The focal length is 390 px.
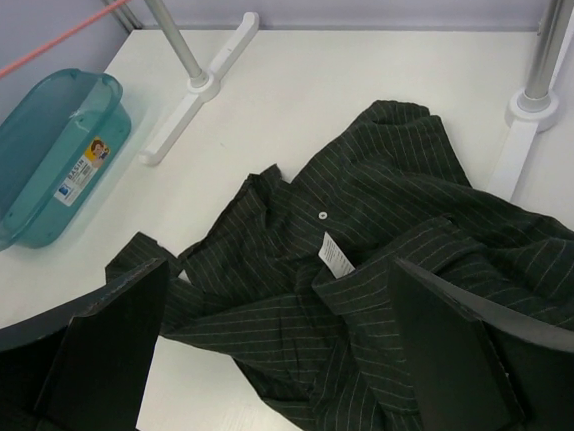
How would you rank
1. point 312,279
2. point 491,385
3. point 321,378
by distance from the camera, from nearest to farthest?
point 491,385
point 321,378
point 312,279

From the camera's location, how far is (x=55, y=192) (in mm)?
621

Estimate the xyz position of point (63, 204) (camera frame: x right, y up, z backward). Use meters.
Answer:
(-0.376, 0.018, -0.647)

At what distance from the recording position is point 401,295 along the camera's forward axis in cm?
13.6

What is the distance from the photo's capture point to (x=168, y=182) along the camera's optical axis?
65.7cm

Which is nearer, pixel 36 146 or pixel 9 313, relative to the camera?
pixel 9 313

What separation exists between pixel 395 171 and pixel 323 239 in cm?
12.0

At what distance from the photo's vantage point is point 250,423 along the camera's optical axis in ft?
1.46

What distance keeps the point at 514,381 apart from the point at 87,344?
8.9cm

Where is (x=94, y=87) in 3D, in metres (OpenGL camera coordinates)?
(-0.379, 0.252, -0.761)

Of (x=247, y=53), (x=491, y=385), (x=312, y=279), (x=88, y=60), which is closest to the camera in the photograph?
(x=491, y=385)

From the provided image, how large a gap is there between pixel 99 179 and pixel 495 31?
711 mm

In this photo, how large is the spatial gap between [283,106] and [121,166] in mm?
316

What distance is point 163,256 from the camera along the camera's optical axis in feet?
1.92

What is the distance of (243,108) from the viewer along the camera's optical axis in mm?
686

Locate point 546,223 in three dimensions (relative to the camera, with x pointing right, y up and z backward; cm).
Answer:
(25.2, -0.8, -38.1)

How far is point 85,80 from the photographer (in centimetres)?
76.0

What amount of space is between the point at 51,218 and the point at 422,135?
1.939 feet

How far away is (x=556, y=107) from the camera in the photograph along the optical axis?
482 millimetres

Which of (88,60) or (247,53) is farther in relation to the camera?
(88,60)

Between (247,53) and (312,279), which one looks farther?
(247,53)

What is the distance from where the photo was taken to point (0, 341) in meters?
0.07

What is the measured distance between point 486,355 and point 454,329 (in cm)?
1.5
